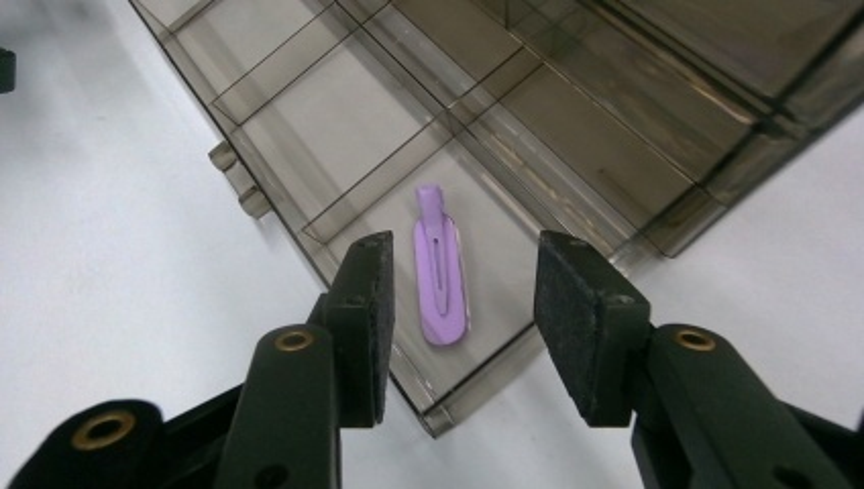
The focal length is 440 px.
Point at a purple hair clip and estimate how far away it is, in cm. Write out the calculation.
Position in the image: (441, 267)
Edge pixels: (429, 185), (447, 345)
Span in the image = sqrt((447 - 429)^2 + (345 - 185)^2) = 161 px
Real span: about 5.5 cm
Distance = focal length * real span / span in the image = 440 * 5.5 / 161 = 15.0 cm
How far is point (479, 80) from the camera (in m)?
0.172
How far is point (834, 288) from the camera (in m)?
0.130
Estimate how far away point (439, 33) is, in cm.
18.3
